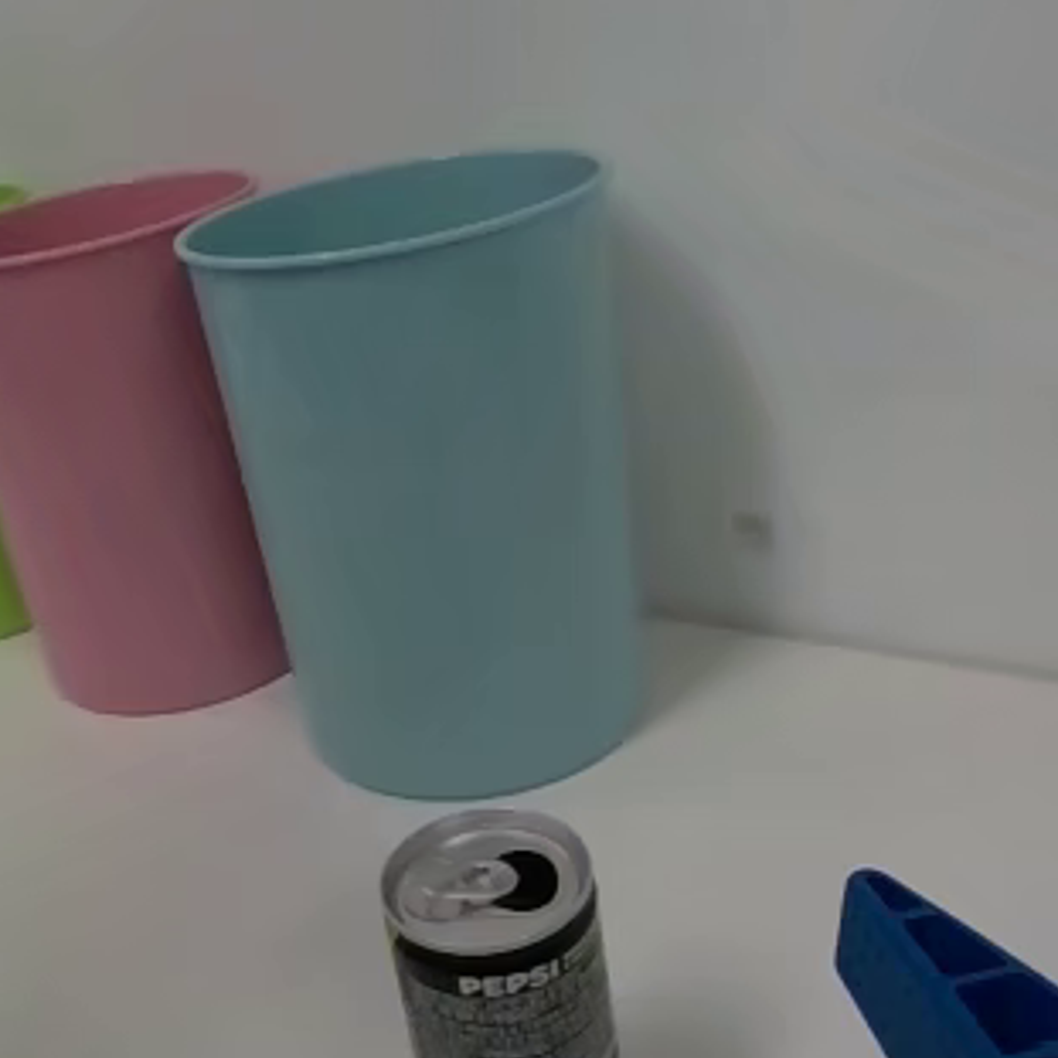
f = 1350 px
> 78 millimetres wide hole, the light blue bin at [426, 420] pass or not
A) Yes B) No
B)
> Actual length of the light blue bin at [426, 420], please.
A) 269 millimetres B) 1065 millimetres C) 426 millimetres D) 674 millimetres
A)
> Distance of the pink bin at [79, 369] relative to the can at [501, 964]?
A) 345 millimetres B) 1558 millimetres C) 162 millimetres D) 733 millimetres
A)
> Of the can and the light blue bin at [426, 420], which has the smaller depth?
A) the light blue bin B) the can
B)
> If I'm looking through this camera, how far away is the pink bin at [79, 369]?
A) 568 millimetres B) 376 millimetres
A)
